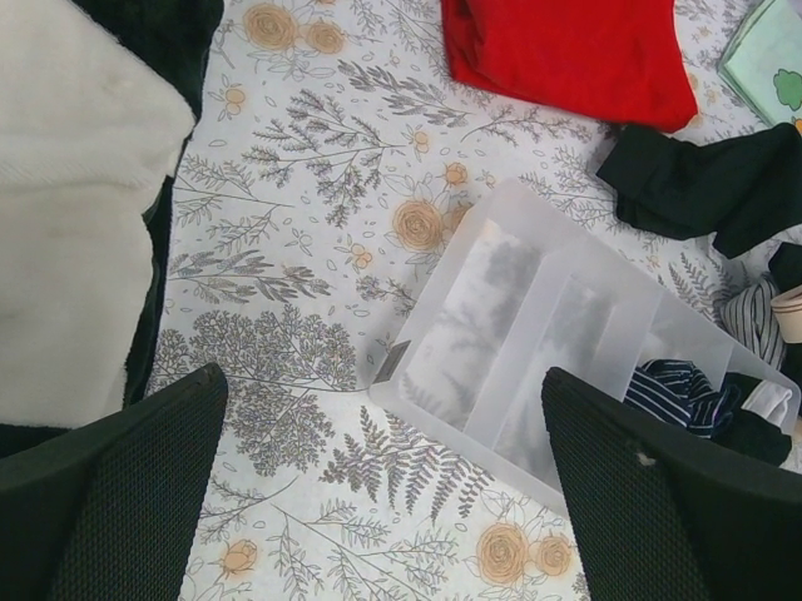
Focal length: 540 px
Input: How big is the gap between the gripper tips and the black cloth at (736, 188)? Round it.
Output: 42 cm
Input: My fingers vs the floral table cover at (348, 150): how far apart, left to right? Round it.
Output: left 3 cm
Input: The dark striped cloth at (673, 393): left or right of the hand?
Output: right
